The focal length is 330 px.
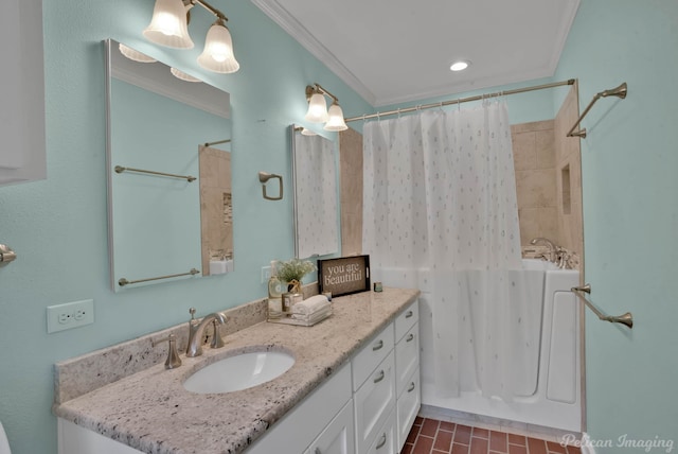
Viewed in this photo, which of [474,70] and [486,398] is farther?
[474,70]

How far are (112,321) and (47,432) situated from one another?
1.00 feet

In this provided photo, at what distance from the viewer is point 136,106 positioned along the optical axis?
3.67ft

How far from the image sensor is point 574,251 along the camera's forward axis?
6.91 feet

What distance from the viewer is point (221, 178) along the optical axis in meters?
1.46

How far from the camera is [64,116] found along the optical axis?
95cm

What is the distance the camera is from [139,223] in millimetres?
1125

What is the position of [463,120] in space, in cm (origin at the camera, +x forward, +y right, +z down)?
(217, 82, -71)

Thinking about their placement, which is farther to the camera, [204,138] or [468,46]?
[468,46]

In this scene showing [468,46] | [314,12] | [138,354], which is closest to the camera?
[138,354]

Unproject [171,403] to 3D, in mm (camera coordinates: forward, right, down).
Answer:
(879, -451, 473)

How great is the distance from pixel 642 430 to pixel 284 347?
48.4 inches

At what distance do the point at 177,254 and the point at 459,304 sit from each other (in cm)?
175

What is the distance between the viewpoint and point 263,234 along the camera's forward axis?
174 centimetres

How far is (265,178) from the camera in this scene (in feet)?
5.75

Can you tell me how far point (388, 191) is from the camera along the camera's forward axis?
2439 mm

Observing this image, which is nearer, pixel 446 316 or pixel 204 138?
pixel 204 138

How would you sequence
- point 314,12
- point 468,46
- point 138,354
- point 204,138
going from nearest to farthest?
point 138,354 < point 204,138 < point 314,12 < point 468,46

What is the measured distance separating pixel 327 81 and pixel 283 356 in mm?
1986

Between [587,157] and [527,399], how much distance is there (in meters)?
1.51

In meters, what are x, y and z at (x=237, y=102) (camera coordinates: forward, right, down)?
(1.60, -0.49, -0.61)

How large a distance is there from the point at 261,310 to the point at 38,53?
128 cm

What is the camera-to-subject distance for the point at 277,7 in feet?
5.92
